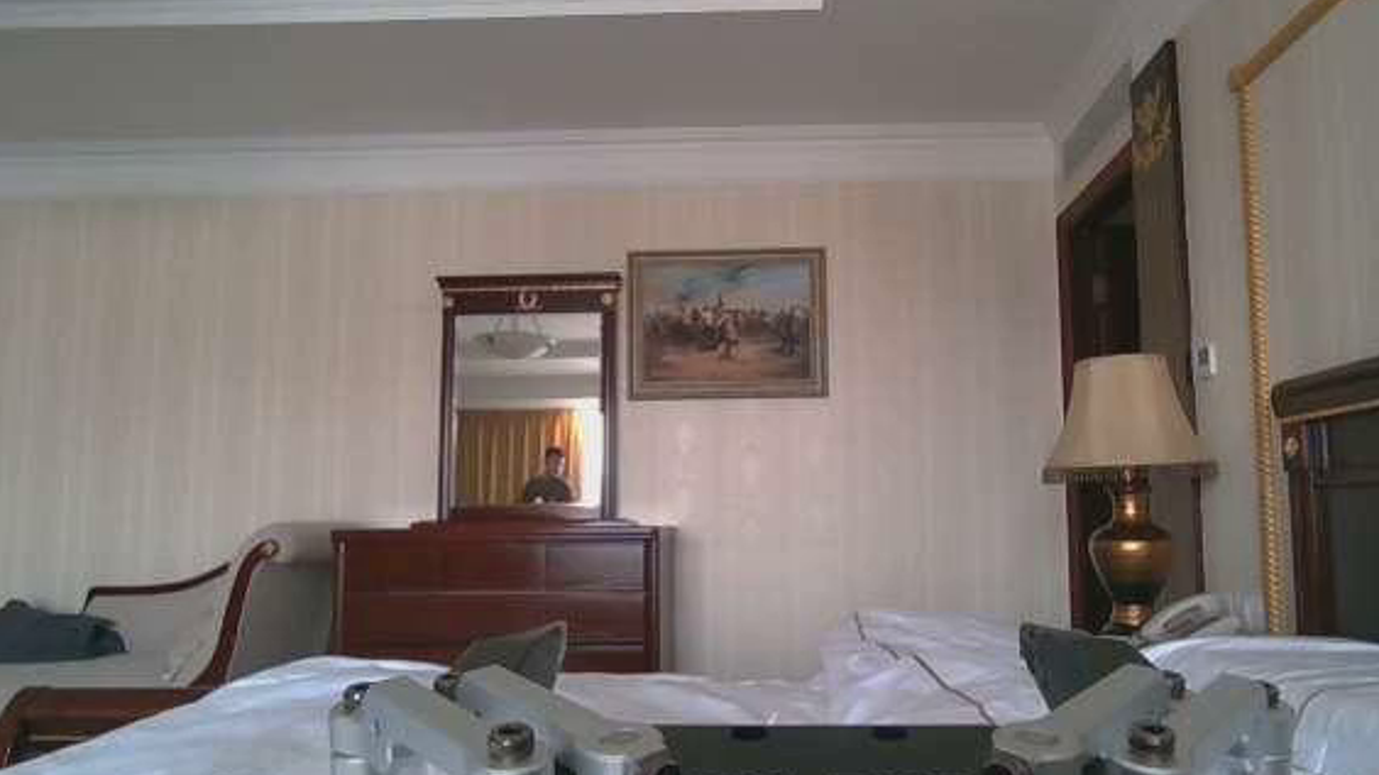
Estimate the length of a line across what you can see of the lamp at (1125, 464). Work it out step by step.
Actual size ≈ 54.9 cm
Opposite edges: (1081, 360), (1169, 567)
Apparent size = sqrt((1169 - 1081)^2 + (567 - 360)^2) = 225 px
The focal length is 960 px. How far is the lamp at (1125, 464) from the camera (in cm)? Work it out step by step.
Depth = focal length * actual size / apparent size = 960 * 54.9 / 225 = 234.2 cm
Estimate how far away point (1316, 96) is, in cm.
192.9
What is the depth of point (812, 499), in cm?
361.8
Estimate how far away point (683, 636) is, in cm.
358.0
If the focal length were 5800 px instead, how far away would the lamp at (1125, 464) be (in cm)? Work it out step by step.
Depth = focal length * actual size / apparent size = 5800 * 54.9 / 225 = 1415.2 cm
